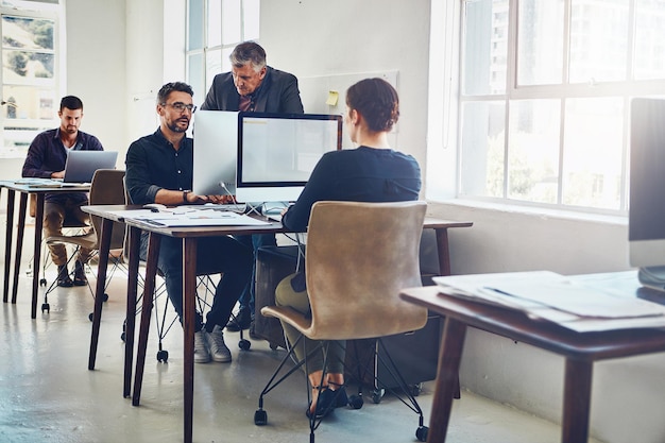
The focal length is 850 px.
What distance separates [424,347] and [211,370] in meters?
0.97

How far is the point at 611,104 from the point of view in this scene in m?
3.08

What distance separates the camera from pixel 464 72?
3.73 m

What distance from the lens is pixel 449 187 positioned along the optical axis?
380cm

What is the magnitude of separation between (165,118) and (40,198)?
3.86 ft

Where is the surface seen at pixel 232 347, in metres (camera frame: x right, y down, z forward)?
(-0.49, 0.62, 4.15)

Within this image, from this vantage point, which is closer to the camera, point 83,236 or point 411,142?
point 411,142

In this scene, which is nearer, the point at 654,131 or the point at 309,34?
the point at 654,131

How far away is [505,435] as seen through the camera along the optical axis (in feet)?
9.90

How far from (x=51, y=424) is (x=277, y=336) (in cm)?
121

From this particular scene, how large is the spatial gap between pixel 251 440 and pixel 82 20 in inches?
208

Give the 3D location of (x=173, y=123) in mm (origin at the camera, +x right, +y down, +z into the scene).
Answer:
(-737, -454, 3936)

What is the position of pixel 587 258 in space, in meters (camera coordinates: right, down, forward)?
(0.90, 0.13, 2.99)

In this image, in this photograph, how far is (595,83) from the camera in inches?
123

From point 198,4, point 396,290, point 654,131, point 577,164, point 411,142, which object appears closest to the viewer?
point 654,131

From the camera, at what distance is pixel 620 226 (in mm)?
2863

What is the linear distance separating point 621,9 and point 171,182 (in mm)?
2088

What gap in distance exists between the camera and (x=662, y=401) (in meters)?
2.71

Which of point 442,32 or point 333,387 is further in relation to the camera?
point 442,32

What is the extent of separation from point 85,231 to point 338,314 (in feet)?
14.7

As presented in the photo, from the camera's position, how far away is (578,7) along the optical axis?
317 cm

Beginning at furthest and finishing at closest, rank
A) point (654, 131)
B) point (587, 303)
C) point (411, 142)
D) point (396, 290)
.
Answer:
point (411, 142)
point (396, 290)
point (654, 131)
point (587, 303)

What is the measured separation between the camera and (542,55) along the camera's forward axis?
11.0 feet
